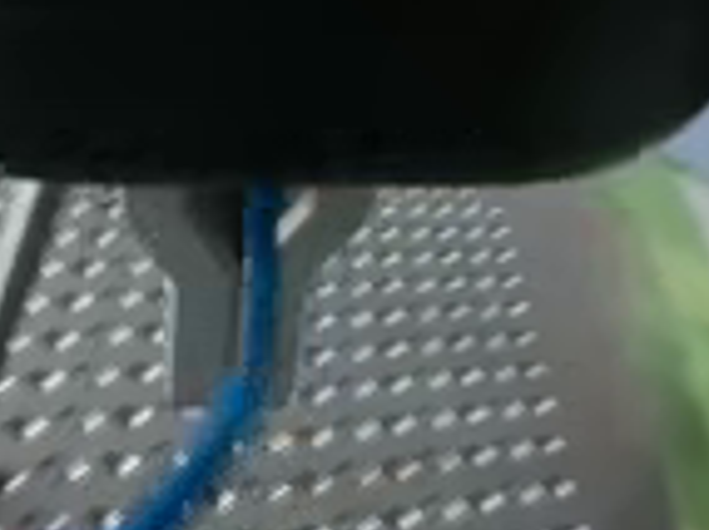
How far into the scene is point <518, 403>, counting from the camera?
392 millimetres
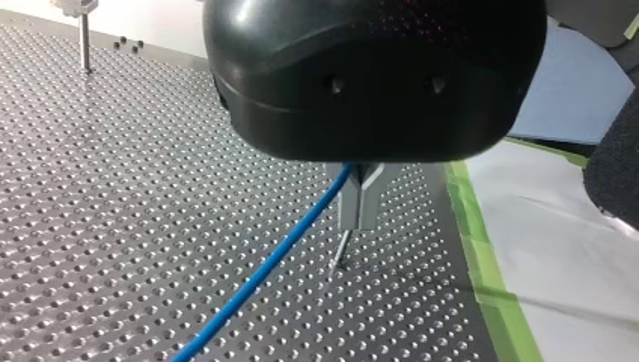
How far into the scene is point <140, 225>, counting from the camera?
456 millimetres
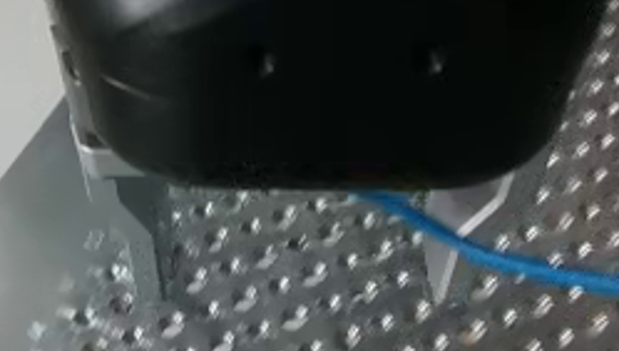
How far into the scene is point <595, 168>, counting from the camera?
326 millimetres
